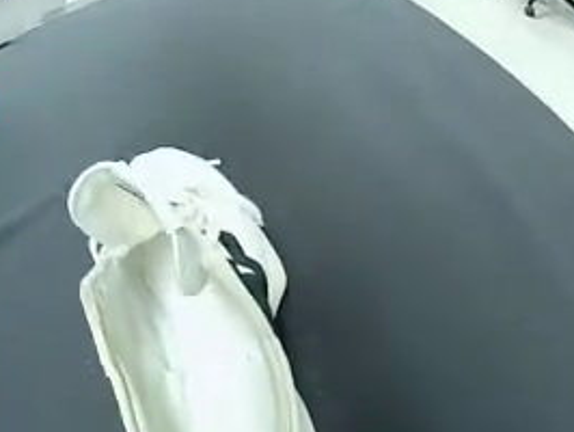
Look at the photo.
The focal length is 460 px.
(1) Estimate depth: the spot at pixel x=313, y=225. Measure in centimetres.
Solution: I'd say 34.4 cm.
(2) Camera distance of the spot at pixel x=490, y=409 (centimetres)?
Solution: Close to 24.1 cm.
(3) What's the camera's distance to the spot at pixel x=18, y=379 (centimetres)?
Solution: Close to 27.8 cm.
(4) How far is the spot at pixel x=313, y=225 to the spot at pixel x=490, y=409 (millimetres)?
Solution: It comes to 182 mm.
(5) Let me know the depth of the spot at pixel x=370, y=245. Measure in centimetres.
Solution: Approximately 32.8 cm.
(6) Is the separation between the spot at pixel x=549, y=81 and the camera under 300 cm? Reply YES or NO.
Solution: YES.
